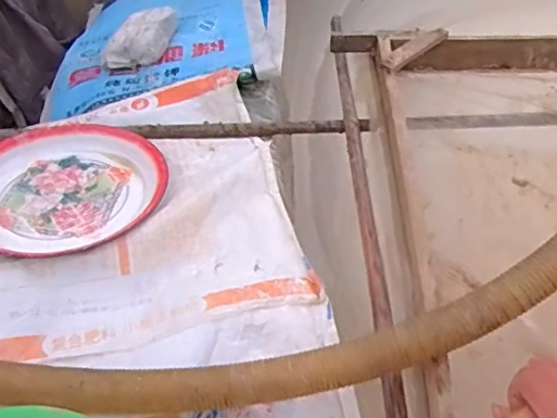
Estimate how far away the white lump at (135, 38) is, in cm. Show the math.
Edge pixels: (170, 7), (114, 70)
Actual size ≈ 20.3 cm
Apparent size = √((170 - 114)² + (70 - 7)²) = 84 px
Focal length ≈ 610 px
Depth = focal length × actual size / apparent size = 610 × 20.3 / 84 = 147.4 cm
